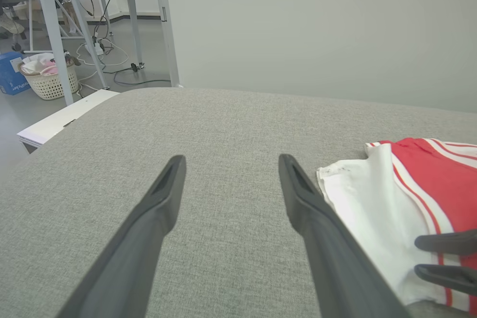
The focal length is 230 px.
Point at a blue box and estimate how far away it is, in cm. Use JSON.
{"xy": [3, 63], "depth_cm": 117.4}
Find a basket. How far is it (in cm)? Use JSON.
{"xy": [46, 86], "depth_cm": 113.9}
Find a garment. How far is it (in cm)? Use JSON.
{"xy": [431, 186], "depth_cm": 20.3}
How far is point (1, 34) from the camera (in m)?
2.093
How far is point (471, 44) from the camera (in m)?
0.457
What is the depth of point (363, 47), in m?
0.519
